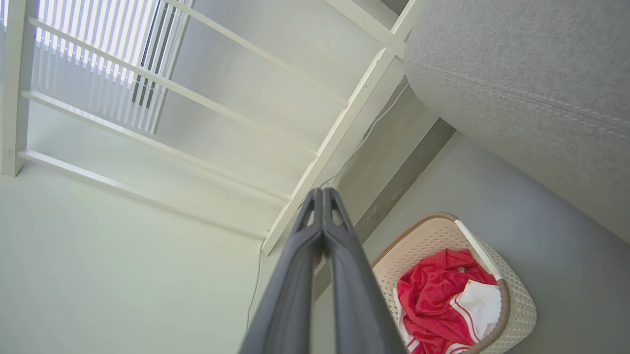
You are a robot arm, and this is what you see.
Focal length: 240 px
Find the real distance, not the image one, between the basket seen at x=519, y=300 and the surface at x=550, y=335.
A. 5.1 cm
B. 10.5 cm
B. 10.5 cm
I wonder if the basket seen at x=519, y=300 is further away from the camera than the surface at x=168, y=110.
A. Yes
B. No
B. No
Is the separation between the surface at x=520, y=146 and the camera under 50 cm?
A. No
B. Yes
B. Yes
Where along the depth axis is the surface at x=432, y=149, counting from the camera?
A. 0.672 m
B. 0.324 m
A. 0.672 m
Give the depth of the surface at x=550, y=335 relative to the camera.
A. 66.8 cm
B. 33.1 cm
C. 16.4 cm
B. 33.1 cm
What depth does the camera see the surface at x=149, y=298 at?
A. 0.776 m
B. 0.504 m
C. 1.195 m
A. 0.776 m
